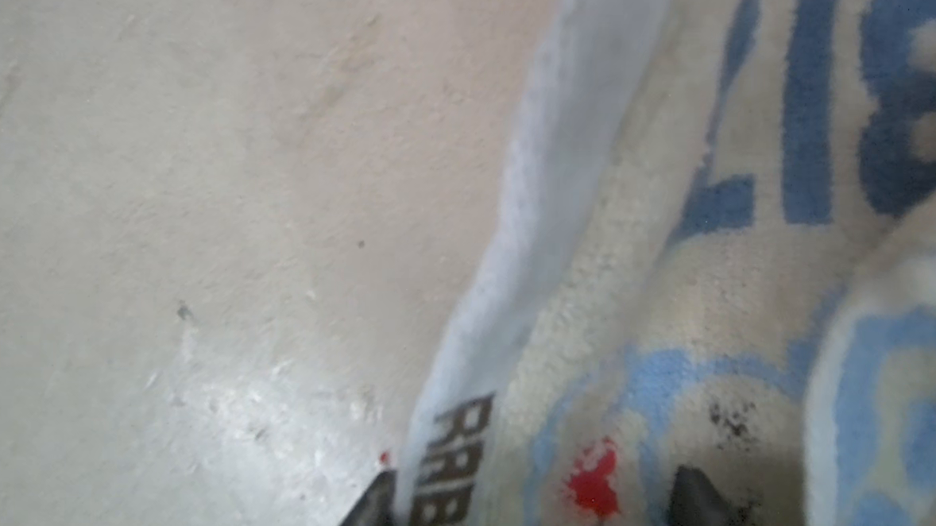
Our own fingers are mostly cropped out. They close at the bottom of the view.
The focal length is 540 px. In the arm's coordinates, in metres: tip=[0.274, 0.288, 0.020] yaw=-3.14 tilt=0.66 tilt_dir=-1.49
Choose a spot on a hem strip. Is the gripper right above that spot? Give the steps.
Hem strip: pixel (445, 520)
Where the gripper would land: (533, 511)
Error right in the picture ≈ -0.013 m
Error up in the picture ≈ 0.001 m
Picture right, in the arm's axes = (cos(yaw), sin(yaw)) = (cos(-3.14), sin(-3.14)) = (-1.000, -0.002)
Picture up, in the arm's axes = (-sin(yaw), cos(yaw)) = (0.002, -1.000)
Move = error right × picture right + error up × picture up = -0.013 × (-1.000, -0.002) + 0.001 × (0.002, -1.000) = (0.013, -0.001) m
Target = tip + move = (0.274, 0.288) + (0.013, -0.001) = (0.287, 0.287) m
Length of the move = √(0.013² + (-0.001)²) = 0.013 m
Lined up (within 0.02 m)? 0.013 < 0.02, so yes
